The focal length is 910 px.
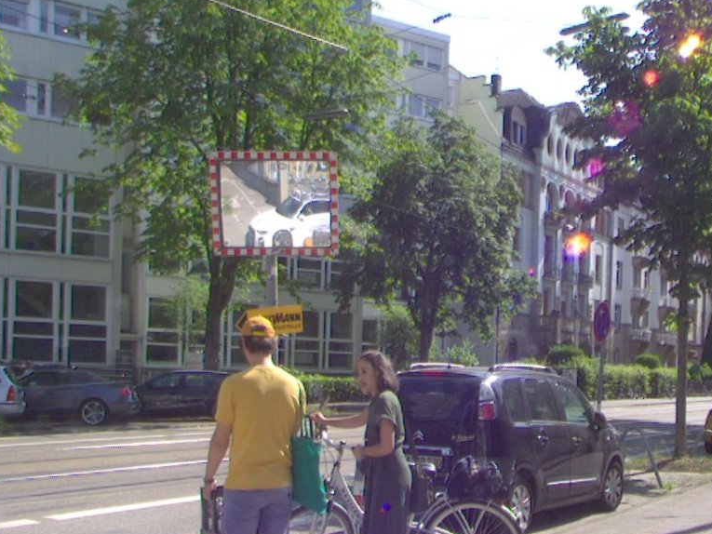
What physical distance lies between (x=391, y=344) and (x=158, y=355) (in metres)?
11.9

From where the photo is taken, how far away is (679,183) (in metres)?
14.7

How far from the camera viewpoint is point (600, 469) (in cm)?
1032

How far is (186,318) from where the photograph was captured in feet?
122

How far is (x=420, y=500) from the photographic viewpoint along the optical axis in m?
5.62

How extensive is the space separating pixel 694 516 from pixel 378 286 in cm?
2836

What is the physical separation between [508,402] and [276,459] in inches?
170

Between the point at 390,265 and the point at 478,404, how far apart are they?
33.4 metres

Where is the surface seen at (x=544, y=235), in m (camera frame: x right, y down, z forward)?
(13.14, -2.10, 62.76)

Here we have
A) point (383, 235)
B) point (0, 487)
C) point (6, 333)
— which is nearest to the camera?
point (0, 487)

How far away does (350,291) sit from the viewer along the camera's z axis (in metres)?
38.3

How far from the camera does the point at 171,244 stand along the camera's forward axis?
98.4 feet

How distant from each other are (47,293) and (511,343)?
3149 cm

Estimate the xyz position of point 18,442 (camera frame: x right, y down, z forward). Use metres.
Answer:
(-6.33, 3.22, 17.78)

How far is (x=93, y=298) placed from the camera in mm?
37407

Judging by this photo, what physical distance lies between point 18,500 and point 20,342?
79.2 ft

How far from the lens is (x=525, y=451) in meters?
8.64

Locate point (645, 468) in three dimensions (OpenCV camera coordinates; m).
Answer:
(5.00, 3.32, 15.11)

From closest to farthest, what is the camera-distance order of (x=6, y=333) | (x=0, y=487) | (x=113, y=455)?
(x=0, y=487)
(x=113, y=455)
(x=6, y=333)

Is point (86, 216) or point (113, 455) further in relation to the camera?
point (86, 216)

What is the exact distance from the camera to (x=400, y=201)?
36.8 metres

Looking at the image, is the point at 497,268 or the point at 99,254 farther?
the point at 497,268

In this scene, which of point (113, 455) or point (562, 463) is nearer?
point (562, 463)
